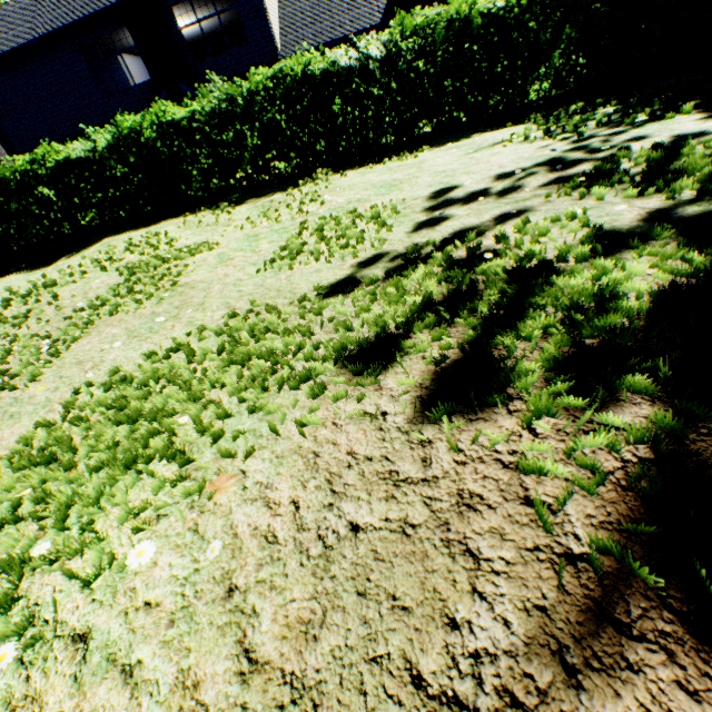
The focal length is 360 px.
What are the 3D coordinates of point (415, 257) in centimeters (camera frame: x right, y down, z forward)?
(51, -84, 303)

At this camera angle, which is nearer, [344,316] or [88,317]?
[344,316]

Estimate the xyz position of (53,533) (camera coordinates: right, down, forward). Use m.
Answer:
(-1.37, 0.81, 1.62)

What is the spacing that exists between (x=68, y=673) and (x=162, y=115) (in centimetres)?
1125

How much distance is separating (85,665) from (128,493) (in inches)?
27.4

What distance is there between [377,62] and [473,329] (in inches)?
342

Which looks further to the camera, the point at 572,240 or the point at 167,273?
the point at 167,273

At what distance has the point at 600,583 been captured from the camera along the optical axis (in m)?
0.95

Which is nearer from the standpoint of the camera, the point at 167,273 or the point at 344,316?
the point at 344,316

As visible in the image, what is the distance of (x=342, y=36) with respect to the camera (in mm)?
15016

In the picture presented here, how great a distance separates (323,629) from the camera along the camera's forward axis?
3.43 ft

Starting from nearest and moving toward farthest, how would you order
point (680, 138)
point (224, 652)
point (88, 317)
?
point (224, 652) < point (680, 138) < point (88, 317)

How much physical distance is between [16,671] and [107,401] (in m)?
1.67

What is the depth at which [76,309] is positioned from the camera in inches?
179

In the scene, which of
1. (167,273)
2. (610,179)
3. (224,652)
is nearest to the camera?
(224,652)

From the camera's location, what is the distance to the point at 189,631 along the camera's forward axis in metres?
1.14

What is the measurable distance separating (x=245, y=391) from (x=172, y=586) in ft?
3.33

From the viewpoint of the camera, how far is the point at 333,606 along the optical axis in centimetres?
109

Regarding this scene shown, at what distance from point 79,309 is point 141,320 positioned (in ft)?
4.53

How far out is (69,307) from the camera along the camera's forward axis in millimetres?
4914

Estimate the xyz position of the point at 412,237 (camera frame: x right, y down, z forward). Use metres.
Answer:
(0.56, -1.19, 3.56)

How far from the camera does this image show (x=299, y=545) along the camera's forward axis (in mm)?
1275

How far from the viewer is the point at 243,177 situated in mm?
9383
